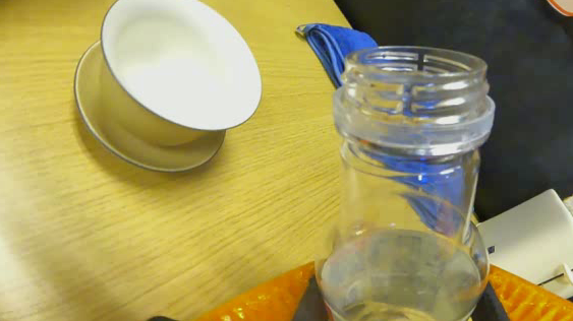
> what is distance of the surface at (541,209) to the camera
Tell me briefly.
Somewhere near 330 millimeters.
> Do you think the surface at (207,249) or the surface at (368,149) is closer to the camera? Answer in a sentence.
The surface at (368,149) is in front.
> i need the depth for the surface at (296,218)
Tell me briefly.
Maybe 253 millimeters.
